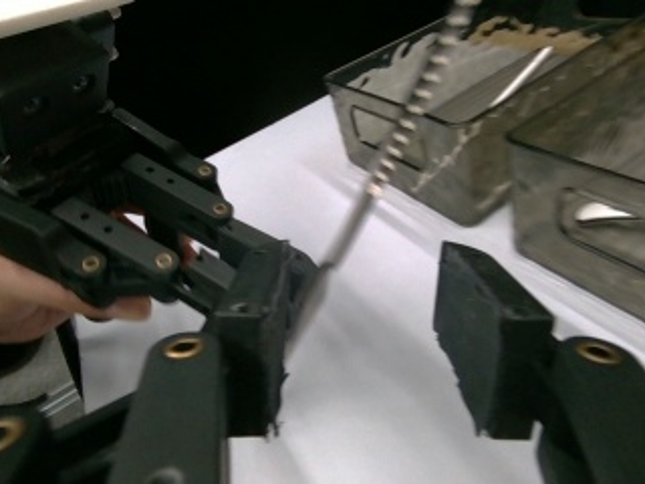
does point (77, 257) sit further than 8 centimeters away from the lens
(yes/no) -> Yes.
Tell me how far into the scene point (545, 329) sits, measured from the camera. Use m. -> 0.071 meters.
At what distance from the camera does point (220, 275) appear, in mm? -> 148 millimeters.
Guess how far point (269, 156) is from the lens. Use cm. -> 45.4 centimeters.
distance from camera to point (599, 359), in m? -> 0.066 meters.
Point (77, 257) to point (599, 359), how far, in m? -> 0.142 meters.
